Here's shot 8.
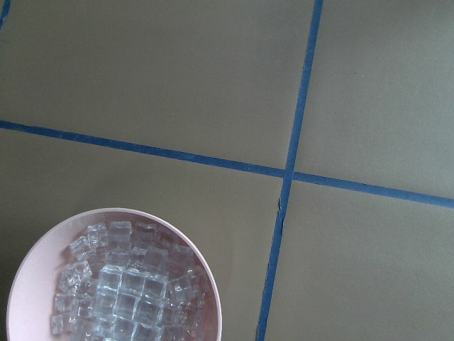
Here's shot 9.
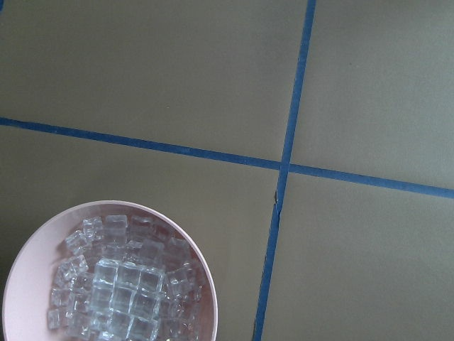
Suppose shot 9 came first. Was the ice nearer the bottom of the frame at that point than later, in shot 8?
No.
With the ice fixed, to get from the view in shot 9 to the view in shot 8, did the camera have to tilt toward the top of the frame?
Yes.
